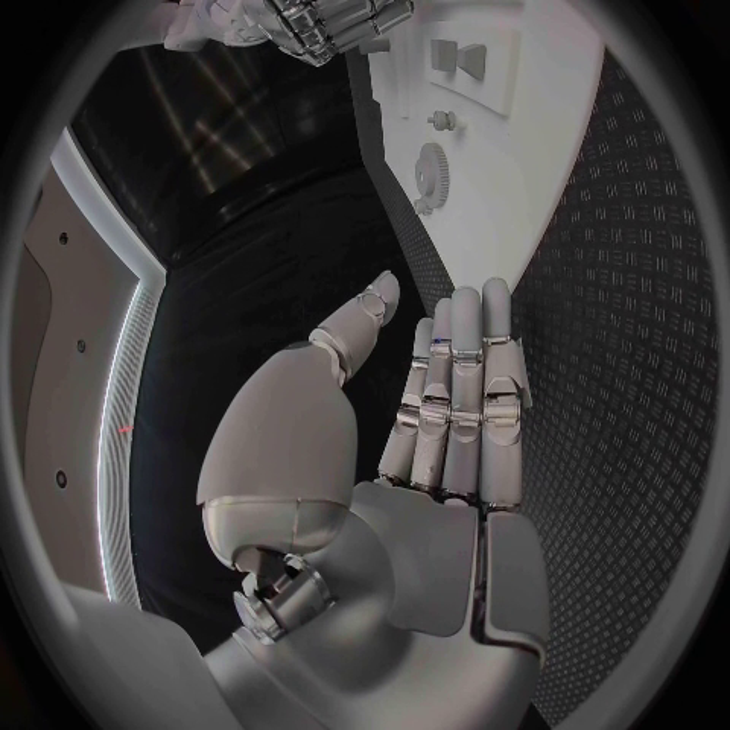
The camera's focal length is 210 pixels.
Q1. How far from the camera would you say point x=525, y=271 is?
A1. ~12.3 centimeters.

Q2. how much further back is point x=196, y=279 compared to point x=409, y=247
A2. ~64.8 centimeters.

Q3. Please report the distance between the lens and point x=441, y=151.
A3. ~16.5 centimeters.

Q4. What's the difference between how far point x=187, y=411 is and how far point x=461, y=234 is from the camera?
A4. ~61.7 centimeters.

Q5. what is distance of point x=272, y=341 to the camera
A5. ~85.5 centimeters.

